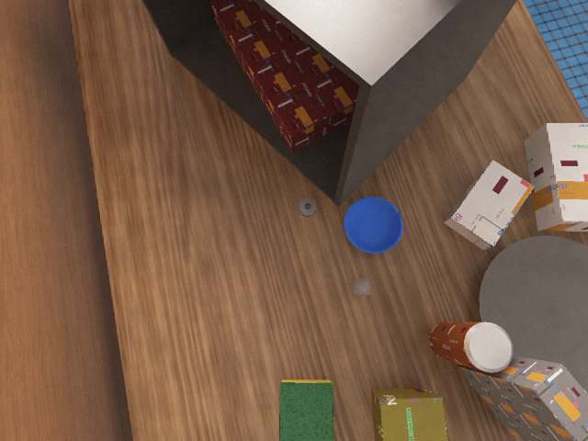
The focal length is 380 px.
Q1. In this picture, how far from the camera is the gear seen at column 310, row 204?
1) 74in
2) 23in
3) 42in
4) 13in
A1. 2

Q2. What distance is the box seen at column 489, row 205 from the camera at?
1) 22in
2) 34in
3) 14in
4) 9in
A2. 1

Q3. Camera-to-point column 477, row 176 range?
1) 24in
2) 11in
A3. 1

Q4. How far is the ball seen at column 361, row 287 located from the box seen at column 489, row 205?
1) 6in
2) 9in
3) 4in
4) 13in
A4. 2

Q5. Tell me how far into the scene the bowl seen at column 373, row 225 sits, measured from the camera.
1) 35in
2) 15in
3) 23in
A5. 3

